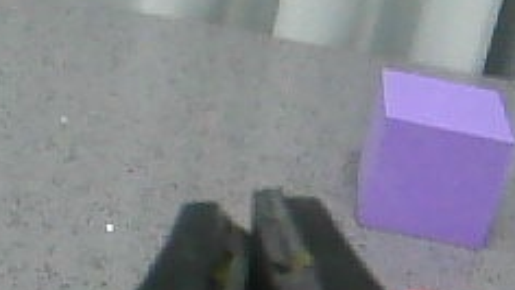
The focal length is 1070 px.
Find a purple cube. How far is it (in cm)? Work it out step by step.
Location: (441, 142)
Edges: (420, 237), (453, 81)
Span in the image = sqrt((453 - 420)^2 + (237 - 81)^2) = 159 px
Actual span: about 8.0 cm
Depth = focal length * actual span / span in the image = 1070 * 8.0 / 159 = 53.8 cm
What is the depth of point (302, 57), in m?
0.703
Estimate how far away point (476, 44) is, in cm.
73.1
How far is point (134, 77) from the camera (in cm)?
62.6
